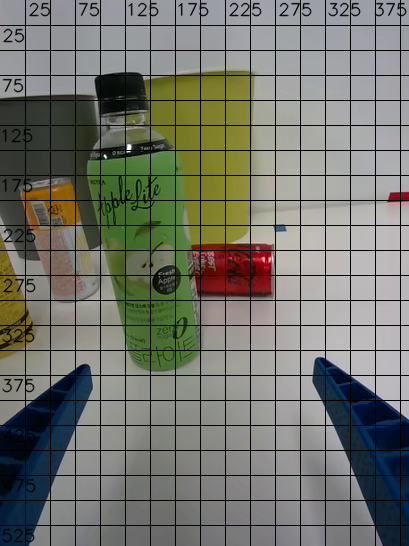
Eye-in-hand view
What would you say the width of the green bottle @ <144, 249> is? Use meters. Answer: 0.059 meters.
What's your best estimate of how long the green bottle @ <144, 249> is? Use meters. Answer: 0.206 meters.
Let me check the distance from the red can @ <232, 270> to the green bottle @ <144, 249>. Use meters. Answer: 0.141 meters.
